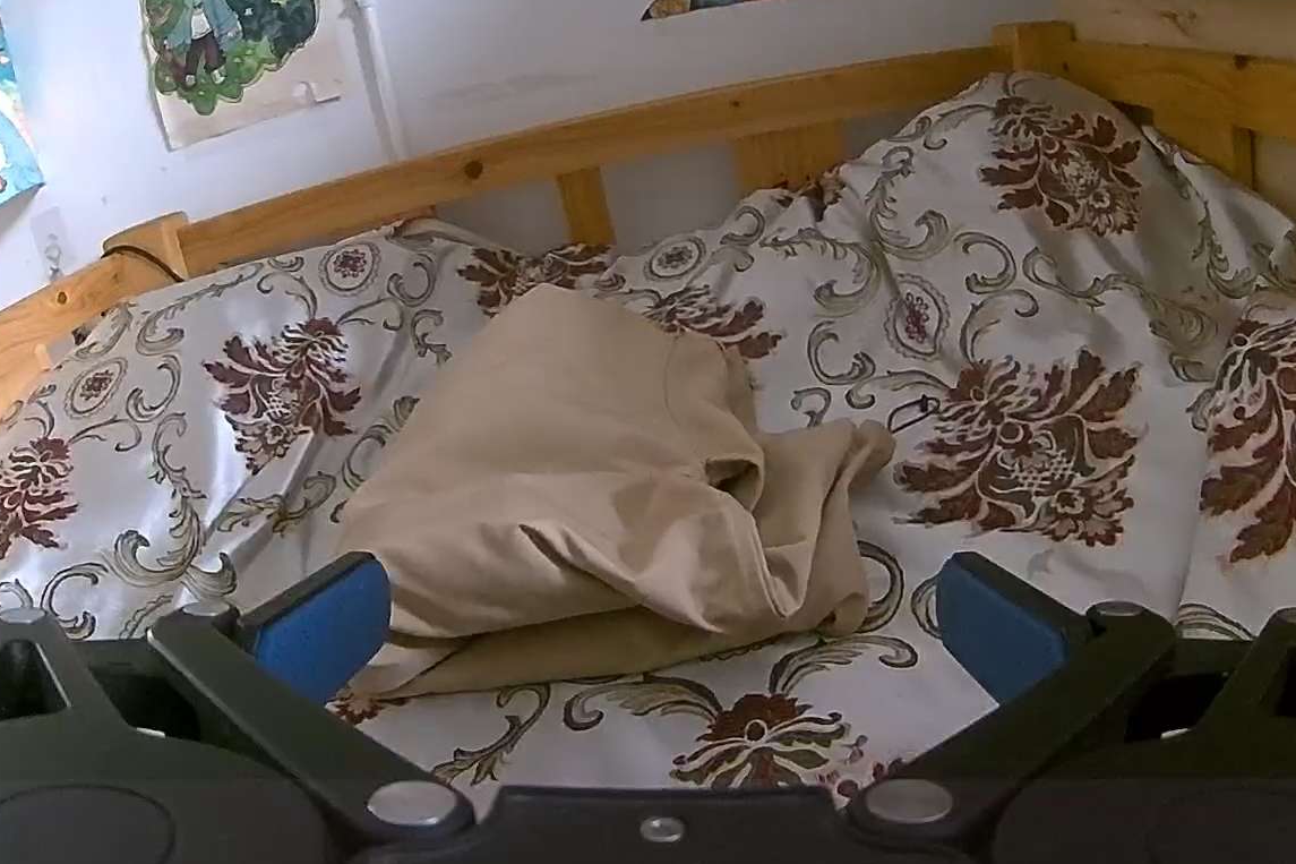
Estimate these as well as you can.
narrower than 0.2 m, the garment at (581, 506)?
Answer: no
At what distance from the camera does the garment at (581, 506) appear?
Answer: about 38.3 cm
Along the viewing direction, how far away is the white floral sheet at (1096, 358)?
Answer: about 47.5 cm
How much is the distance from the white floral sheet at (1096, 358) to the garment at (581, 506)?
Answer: about 32.6 cm
